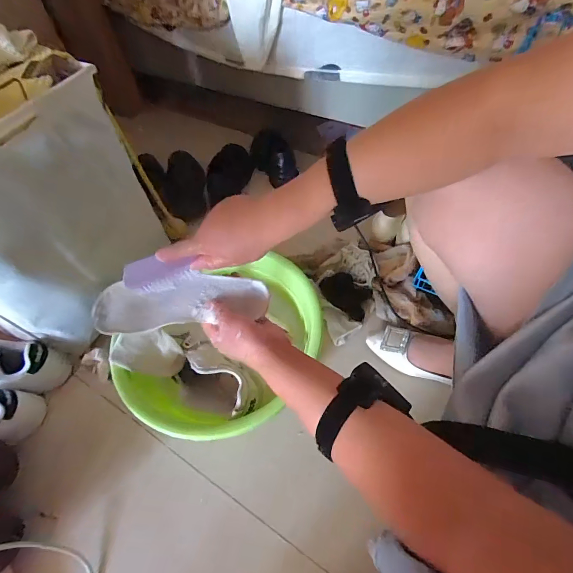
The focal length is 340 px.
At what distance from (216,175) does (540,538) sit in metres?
1.059

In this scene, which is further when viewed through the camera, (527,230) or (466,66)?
(466,66)

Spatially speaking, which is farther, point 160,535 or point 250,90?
point 250,90

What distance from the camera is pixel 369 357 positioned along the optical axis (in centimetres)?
68.7

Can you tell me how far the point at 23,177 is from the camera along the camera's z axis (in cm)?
49.0

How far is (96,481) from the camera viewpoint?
62.3 centimetres

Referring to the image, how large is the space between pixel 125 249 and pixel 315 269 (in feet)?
1.349

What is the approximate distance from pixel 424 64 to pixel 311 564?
935 mm

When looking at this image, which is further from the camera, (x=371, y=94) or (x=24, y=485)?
(x=371, y=94)

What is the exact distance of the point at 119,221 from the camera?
66.5cm

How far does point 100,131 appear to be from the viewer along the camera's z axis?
1.886 feet

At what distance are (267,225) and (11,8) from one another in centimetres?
138.7

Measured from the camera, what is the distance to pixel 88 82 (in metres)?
0.535

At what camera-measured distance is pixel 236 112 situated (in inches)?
51.60

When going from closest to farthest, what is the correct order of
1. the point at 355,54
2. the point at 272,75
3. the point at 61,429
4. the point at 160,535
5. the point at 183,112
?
the point at 160,535 → the point at 61,429 → the point at 355,54 → the point at 272,75 → the point at 183,112

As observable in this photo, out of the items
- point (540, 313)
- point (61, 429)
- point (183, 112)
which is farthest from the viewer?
point (183, 112)

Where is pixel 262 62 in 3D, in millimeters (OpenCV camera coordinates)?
(-64, -593, 895)

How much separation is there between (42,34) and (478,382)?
1603 millimetres

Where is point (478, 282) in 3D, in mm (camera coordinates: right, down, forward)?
(212, -4, 373)

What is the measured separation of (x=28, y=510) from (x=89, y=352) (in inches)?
10.81

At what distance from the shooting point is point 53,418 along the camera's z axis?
67.9 cm

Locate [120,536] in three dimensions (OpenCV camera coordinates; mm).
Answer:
(-271, 408, 552)

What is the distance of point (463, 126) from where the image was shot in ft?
0.858
